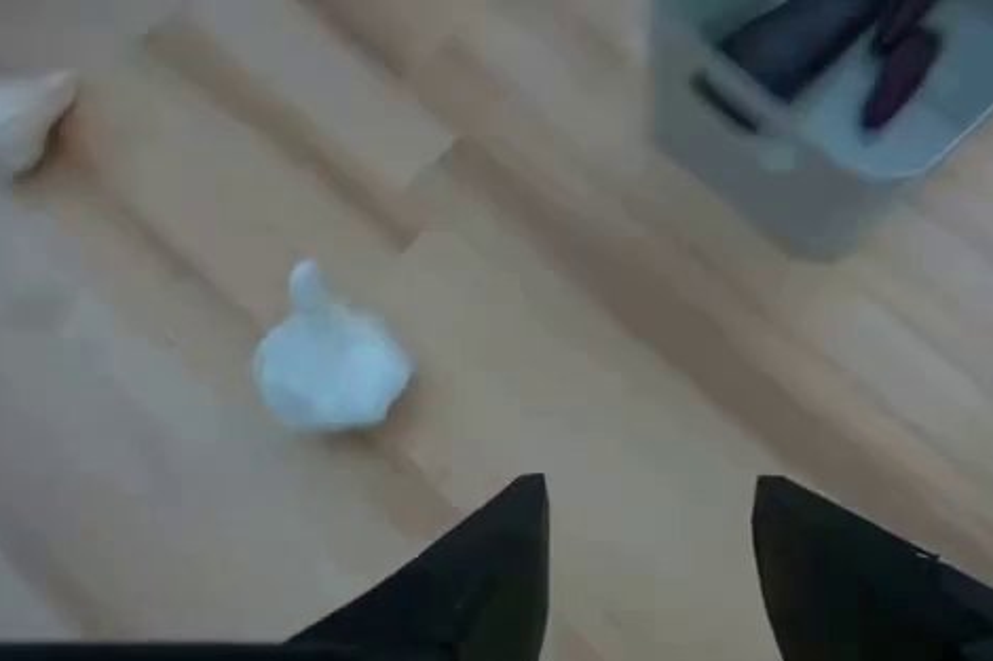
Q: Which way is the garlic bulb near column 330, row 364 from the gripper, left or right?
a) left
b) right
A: a
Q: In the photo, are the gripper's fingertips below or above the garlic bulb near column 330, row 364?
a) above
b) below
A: b
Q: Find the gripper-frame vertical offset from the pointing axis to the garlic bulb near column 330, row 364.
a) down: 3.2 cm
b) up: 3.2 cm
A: a
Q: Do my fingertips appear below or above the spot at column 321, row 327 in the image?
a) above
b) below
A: b
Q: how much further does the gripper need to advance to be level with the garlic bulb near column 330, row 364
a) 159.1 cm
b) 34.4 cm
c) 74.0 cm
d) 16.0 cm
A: d
